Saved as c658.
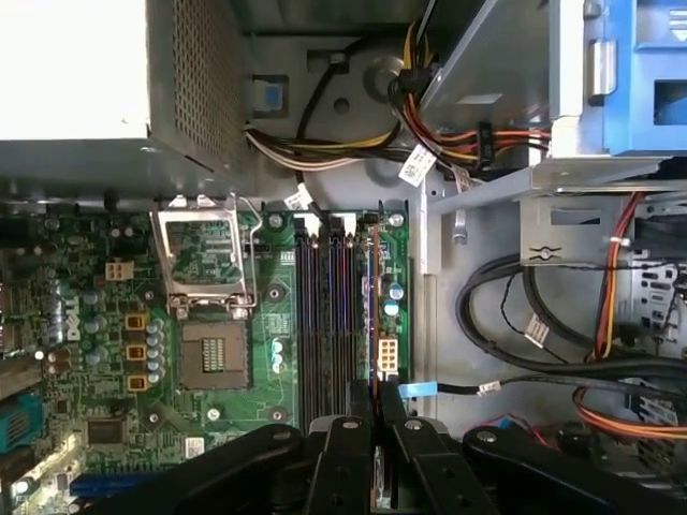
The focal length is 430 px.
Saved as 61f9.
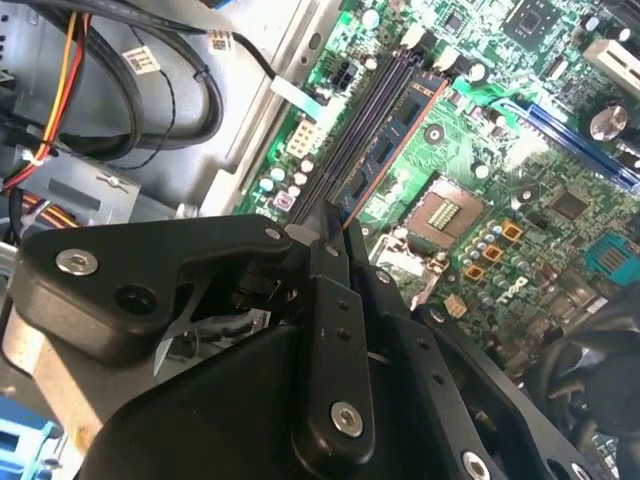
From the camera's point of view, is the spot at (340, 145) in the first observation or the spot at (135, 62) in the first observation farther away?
The spot at (340, 145) in the first observation.
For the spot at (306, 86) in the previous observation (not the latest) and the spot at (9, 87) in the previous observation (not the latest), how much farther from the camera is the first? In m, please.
~0.151 m.
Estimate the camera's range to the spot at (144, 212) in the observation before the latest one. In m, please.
~0.252 m.
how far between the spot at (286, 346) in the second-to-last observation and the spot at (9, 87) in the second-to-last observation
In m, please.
~0.183 m.
